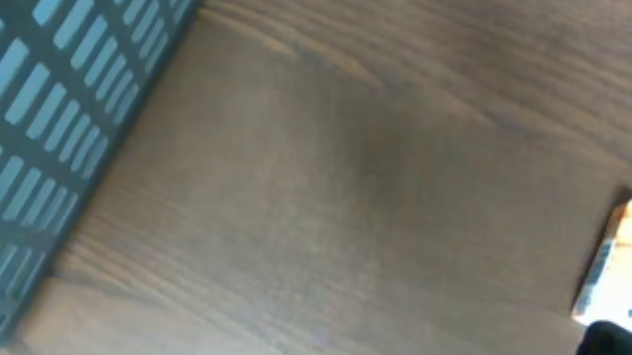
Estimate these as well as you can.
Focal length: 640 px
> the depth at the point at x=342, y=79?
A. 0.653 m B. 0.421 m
B. 0.421 m
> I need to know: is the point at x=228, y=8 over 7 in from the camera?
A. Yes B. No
A. Yes
